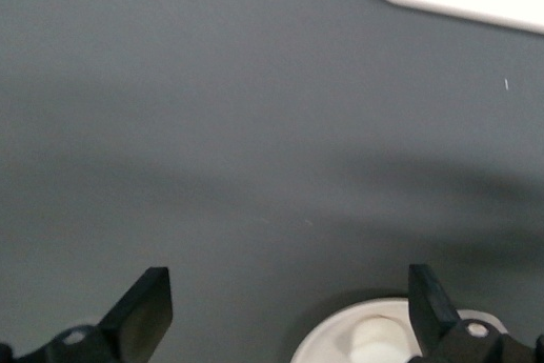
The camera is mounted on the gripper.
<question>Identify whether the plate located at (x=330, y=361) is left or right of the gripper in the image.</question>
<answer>right</answer>
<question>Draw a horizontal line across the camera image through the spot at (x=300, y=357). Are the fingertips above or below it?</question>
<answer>above</answer>
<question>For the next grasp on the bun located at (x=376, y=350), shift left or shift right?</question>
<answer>right</answer>
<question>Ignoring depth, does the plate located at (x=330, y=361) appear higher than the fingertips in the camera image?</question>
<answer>no</answer>
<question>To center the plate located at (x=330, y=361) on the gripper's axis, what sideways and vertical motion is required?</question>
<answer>right 2.3 cm, down 17.0 cm</answer>
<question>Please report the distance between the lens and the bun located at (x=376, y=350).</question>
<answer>38.4 cm</answer>
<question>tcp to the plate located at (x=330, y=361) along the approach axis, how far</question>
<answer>20.9 cm</answer>
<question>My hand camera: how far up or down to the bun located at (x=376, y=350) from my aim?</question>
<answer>down 15.8 cm</answer>
